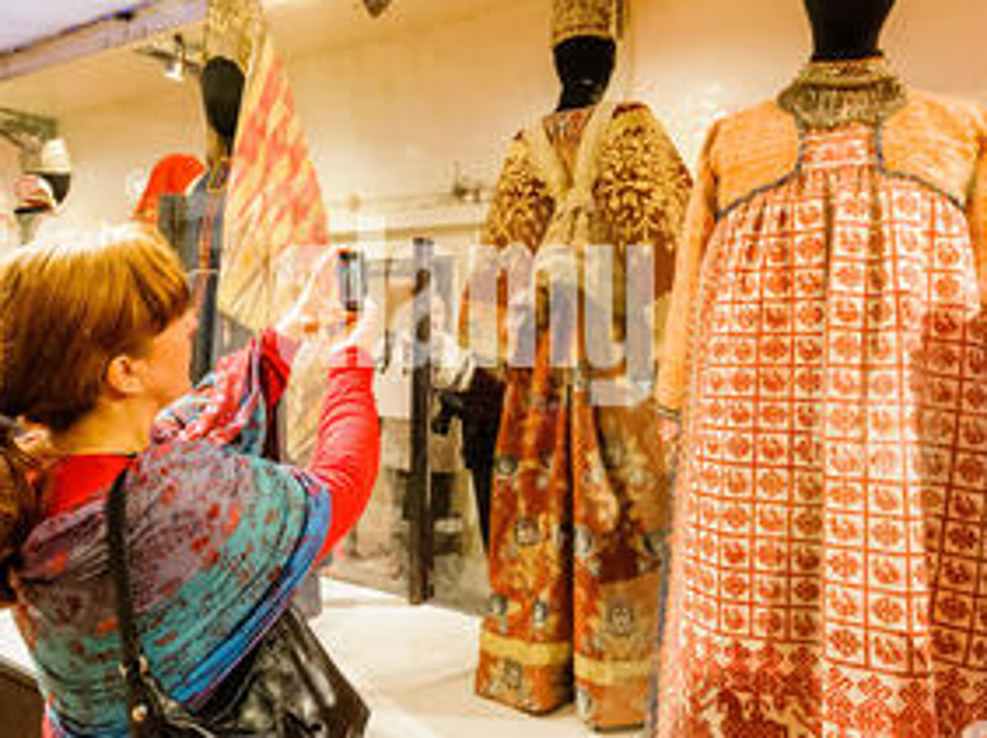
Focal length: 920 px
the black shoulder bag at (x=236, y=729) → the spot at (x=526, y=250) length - 1.3m
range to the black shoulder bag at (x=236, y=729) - 1.2m
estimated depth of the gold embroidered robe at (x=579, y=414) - 2.1m
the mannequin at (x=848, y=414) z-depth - 1.4m
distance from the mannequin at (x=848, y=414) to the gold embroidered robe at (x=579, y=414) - 0.7m
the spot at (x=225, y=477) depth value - 1.2m
